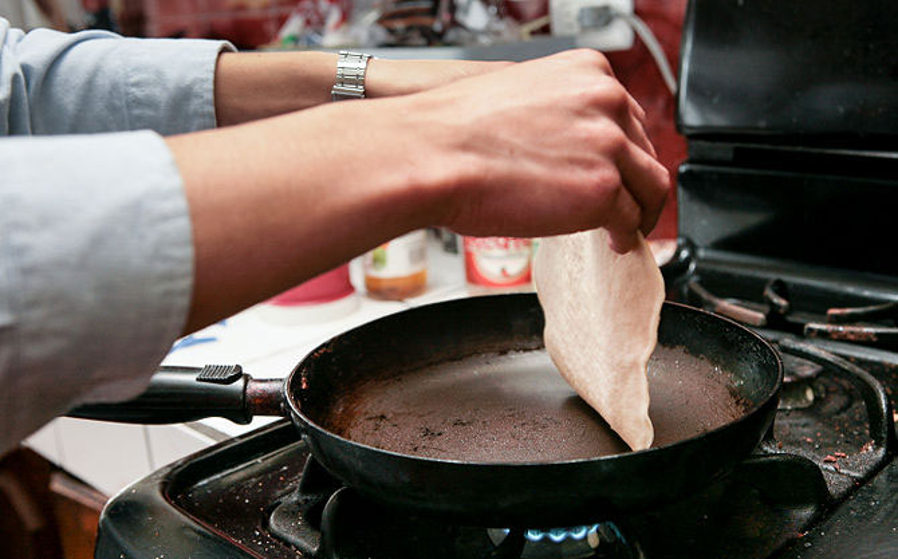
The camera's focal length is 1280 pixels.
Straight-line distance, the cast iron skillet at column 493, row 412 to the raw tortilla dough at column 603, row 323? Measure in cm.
9.0 centimeters
